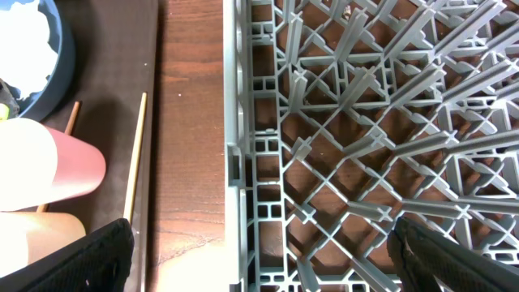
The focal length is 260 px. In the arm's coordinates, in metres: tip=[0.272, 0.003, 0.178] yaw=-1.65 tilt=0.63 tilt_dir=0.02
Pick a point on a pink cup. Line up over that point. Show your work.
Pink cup: pixel (53, 165)
Going straight down, the gripper lands at: (269, 214)
Error right in the image ≈ -0.174 m
Error up in the image ≈ 0.038 m
Image right, in the arm's axes = (cos(yaw), sin(yaw)) = (cos(-1.65), sin(-1.65)) = (-0.079, -0.997)
Image up, in the arm's axes = (-sin(yaw), cos(yaw)) = (0.997, -0.079)
Move = error right * image right + error up * image up = -0.174 * (-0.079, -0.997) + 0.038 * (0.997, -0.079) = (0.052, 0.170) m
New position = tip + move = (0.272, 0.003) + (0.052, 0.170) = (0.324, 0.173) m
Length of the move = sqrt(0.052^2 + 0.170^2) = 0.178 m
Lined up before the move (within 0.02 m)? 0.178 >= 0.02, so no
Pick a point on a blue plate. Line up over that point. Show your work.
Blue plate: pixel (36, 106)
Going straight down, the gripper lands at: (269, 214)
Error right in the image ≈ -0.241 m
Error up in the image ≈ 0.105 m
Image right, in the arm's axes = (cos(yaw), sin(yaw)) = (cos(-1.65), sin(-1.65)) = (-0.079, -0.997)
Image up, in the arm's axes = (-sin(yaw), cos(yaw)) = (0.997, -0.079)
Move = error right * image right + error up * image up = -0.241 * (-0.079, -0.997) + 0.105 * (0.997, -0.079) = (0.124, 0.232) m
New position = tip + move = (0.272, 0.003) + (0.124, 0.232) = (0.396, 0.235) m
Length of the move = sqrt(0.124^2 + 0.232^2) = 0.263 m
Lined up before the move (within 0.02 m)? 0.263 >= 0.02, so no
